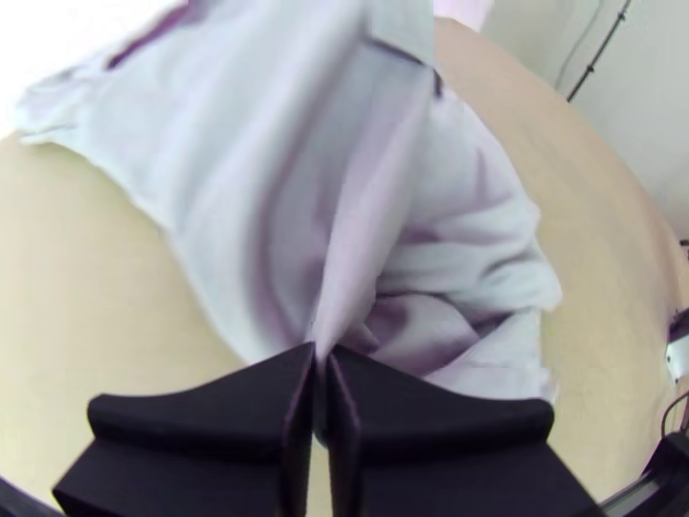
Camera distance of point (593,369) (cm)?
21.4 centimetres
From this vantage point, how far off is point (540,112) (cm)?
39.9 centimetres
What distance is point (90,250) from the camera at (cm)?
17.8 centimetres
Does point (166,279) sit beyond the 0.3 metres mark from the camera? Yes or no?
no
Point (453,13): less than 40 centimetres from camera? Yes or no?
no
